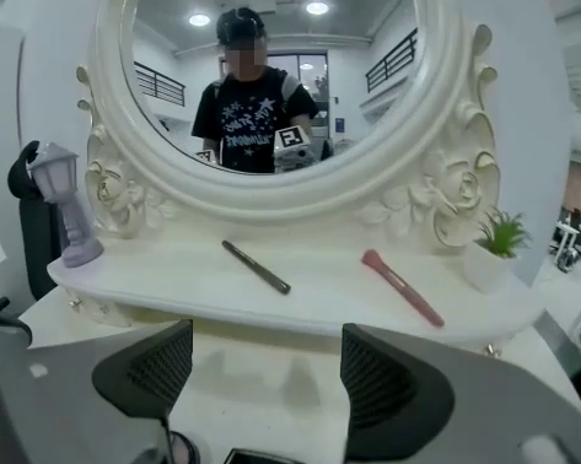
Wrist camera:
### What depth would a depth sensor at the camera report for the surface at column 127, row 296?
A. 28.8 centimetres B. 3.9 centimetres C. 14.8 centimetres D. 7.6 centimetres
C. 14.8 centimetres

### How far off is the surface at column 243, row 263 from whoever took this picture?
A. 14.5 centimetres B. 9.5 centimetres C. 21.9 centimetres D. 33.2 centimetres
C. 21.9 centimetres

### Is the surface at column 235, row 279 less than 15 centimetres away from where the picture was taken?
A. Yes B. No
B. No

### Along the viewing direction, how far away is the surface at column 117, row 247?
A. 13.2 centimetres B. 82.0 centimetres C. 24.2 centimetres D. 44.6 centimetres
C. 24.2 centimetres

### I want to know how far the surface at column 391, row 312 is from the camera.
A. 10.6 centimetres B. 21.1 centimetres C. 29.8 centimetres D. 15.0 centimetres
D. 15.0 centimetres

